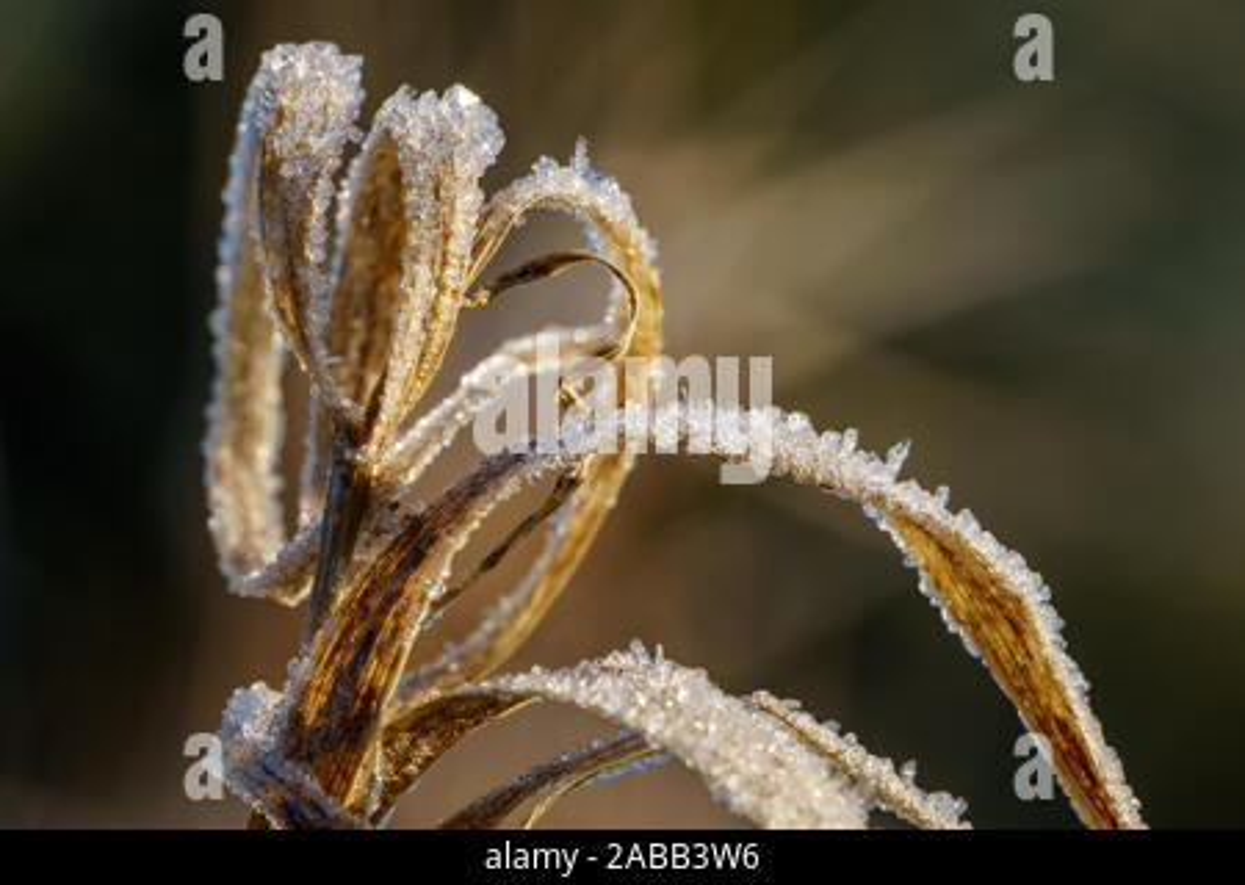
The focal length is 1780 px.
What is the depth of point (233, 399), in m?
0.140
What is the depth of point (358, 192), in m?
0.122
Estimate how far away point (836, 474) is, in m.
0.105
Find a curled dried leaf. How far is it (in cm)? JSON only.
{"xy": [704, 734], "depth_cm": 9.6}
